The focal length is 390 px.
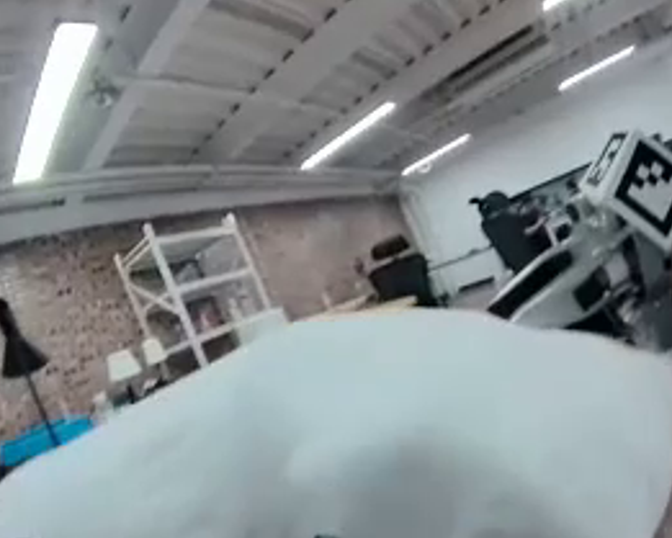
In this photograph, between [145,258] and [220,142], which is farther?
[220,142]

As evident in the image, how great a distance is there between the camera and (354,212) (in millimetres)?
6371

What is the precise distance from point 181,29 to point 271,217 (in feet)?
9.858

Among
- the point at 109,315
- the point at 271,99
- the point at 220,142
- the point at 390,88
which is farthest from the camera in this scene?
the point at 390,88

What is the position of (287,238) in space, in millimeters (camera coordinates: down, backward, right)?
(-391, -4965, -591)

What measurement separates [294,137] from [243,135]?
1.182 m

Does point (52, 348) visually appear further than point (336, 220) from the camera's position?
No

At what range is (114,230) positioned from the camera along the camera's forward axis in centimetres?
314.5

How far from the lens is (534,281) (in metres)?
0.373

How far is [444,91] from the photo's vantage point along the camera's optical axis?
5.212m

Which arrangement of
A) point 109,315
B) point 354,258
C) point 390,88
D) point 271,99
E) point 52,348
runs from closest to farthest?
point 52,348, point 109,315, point 271,99, point 390,88, point 354,258

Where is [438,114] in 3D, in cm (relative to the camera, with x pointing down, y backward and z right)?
(-201.0, -538.7, 140.2)

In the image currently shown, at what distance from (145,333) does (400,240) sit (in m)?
2.349

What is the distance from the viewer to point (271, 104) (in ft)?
11.569

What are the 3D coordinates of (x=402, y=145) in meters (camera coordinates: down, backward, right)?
(-1.720, -5.798, 0.972)

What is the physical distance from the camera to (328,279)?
5.297 meters

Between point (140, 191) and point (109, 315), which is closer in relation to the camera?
point (109, 315)

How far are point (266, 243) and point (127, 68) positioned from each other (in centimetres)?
275.1

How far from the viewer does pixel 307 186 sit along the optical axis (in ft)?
17.914

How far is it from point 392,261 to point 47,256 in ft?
9.629

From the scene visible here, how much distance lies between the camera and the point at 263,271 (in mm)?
4401

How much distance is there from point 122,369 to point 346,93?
374.3 cm

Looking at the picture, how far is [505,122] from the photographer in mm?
5682
